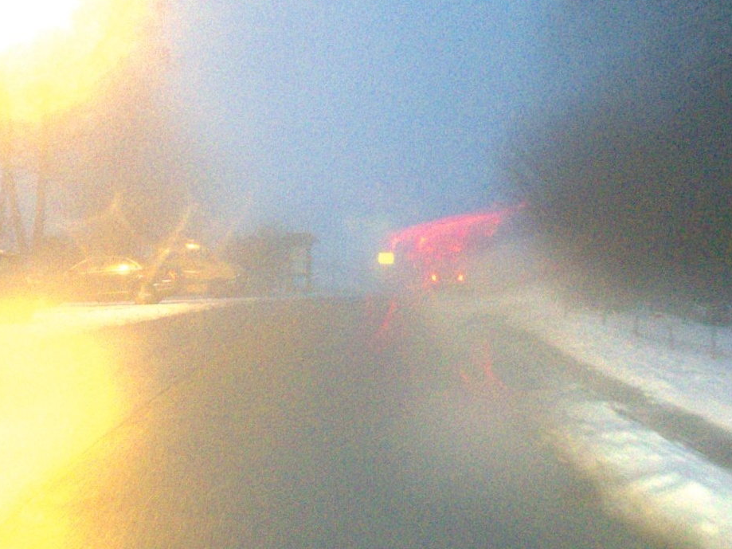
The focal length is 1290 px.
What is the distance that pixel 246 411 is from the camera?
1190 centimetres

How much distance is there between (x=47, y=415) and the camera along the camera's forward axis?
11212mm

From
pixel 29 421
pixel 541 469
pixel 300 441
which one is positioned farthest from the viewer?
pixel 29 421

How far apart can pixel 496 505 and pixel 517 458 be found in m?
1.78

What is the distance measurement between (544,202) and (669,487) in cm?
2330

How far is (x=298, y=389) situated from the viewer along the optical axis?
14223 millimetres

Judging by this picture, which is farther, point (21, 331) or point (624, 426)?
point (21, 331)

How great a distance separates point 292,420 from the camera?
11.6m

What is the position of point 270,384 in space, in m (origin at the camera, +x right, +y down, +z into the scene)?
(-1.08, 1.18, 14.50)

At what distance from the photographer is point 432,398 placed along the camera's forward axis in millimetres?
13597

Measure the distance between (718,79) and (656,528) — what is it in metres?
17.0

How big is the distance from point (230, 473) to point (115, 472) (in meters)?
0.80

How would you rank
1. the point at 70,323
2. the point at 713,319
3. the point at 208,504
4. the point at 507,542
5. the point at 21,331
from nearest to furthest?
the point at 507,542 → the point at 208,504 → the point at 21,331 → the point at 70,323 → the point at 713,319

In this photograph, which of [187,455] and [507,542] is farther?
[187,455]

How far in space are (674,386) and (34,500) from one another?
7361 millimetres

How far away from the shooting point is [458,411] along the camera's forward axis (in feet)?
40.3

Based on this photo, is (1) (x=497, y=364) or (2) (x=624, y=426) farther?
(1) (x=497, y=364)

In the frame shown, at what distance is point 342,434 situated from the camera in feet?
35.3

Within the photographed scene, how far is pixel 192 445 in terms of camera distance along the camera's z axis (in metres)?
9.99

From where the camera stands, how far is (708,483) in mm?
7275

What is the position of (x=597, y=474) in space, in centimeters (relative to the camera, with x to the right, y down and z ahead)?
(158, 130, 892)

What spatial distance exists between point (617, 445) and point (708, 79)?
1498cm

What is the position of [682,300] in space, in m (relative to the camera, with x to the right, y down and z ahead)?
(7.70, 0.60, 31.97)
